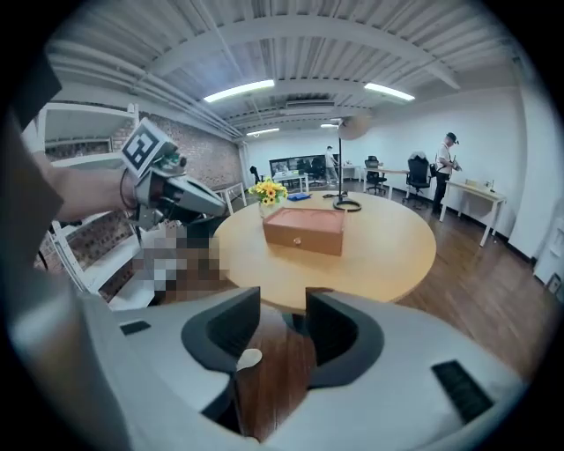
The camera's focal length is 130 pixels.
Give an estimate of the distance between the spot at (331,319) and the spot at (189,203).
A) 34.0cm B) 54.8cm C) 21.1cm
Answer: C
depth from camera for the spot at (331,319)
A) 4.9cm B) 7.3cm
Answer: B
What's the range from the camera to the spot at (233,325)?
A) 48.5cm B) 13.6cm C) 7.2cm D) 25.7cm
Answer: C
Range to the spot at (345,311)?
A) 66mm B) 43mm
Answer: A
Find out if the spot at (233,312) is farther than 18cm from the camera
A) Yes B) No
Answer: B
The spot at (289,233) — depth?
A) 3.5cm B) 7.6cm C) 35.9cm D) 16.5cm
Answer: C
